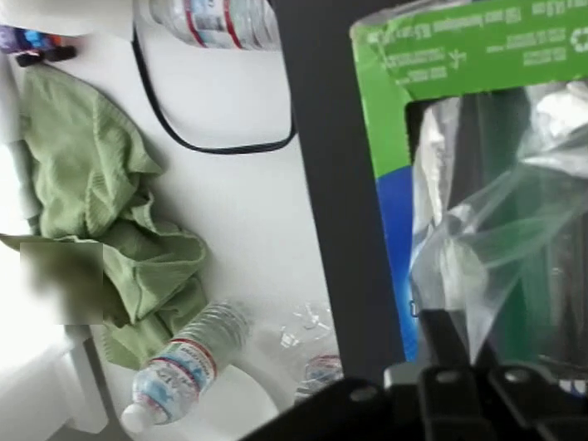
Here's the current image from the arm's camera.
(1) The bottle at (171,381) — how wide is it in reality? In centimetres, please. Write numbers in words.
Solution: six centimetres
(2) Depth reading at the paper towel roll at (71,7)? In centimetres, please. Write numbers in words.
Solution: fifty centimetres
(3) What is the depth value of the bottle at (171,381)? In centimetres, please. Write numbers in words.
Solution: fifty-eight centimetres
